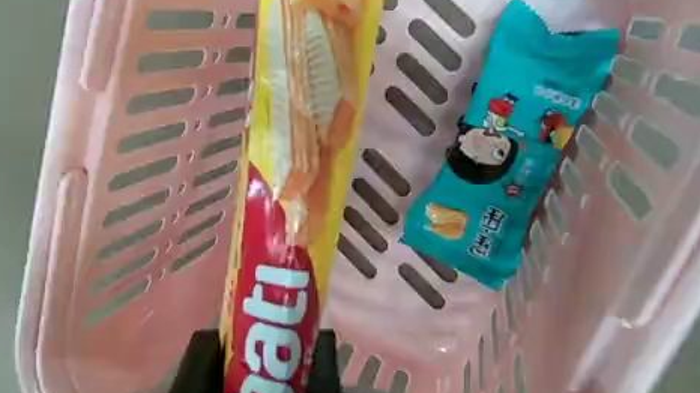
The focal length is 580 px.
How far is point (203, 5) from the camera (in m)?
0.233
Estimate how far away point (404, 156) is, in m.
0.315
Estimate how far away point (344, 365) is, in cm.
31.6
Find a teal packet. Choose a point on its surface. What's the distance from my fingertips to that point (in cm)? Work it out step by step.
Where the fingertips would meet: pixel (267, 354), depth ≈ 15.6 cm
Teal packet: pixel (543, 77), depth ≈ 25.3 cm
Ahead = object depth − fingertip depth = 25.3 − 15.6 = 9.7 cm
Right of the fingertips ≈ 11.5 cm
Down from the fingertips ≈ -8.7 cm
Straight-line distance = √(ahead² + right² + down²) = √(9.7² + 11.5² + (-8.7)²) = 17.4 cm
